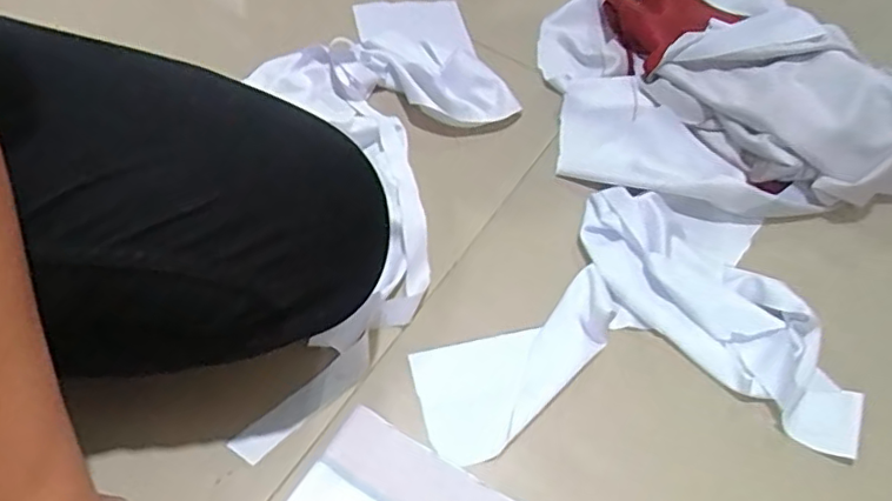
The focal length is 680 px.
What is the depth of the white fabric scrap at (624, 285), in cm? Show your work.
Edge pixels: (420, 405), (863, 397)
Real size ≈ 32.0 cm
Size in pixels = sqrt((863 - 420)^2 + (405 - 397)^2) = 443 px
Distance = focal length * real size / size in pixels = 680 * 32.0 / 443 = 49.1 cm
